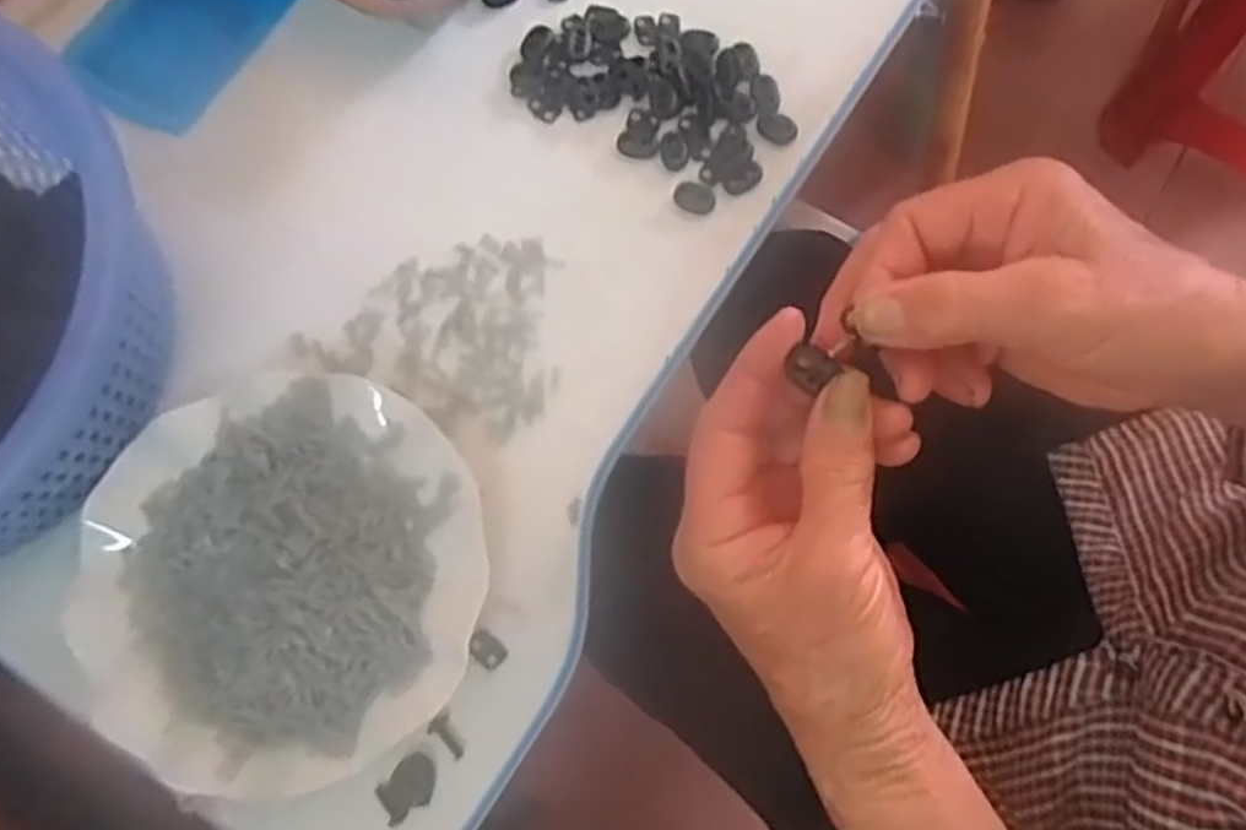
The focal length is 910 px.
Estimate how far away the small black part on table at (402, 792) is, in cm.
40.8
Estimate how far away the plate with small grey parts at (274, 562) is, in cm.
41.7
